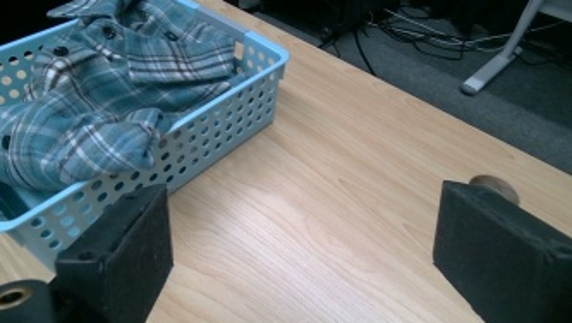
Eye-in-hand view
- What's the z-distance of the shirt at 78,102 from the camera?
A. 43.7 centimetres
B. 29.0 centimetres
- B. 29.0 centimetres
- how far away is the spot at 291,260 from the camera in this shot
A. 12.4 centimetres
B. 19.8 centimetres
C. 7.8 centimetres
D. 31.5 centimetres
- D. 31.5 centimetres
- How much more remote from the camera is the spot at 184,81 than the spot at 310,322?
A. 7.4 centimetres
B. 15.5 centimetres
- A. 7.4 centimetres
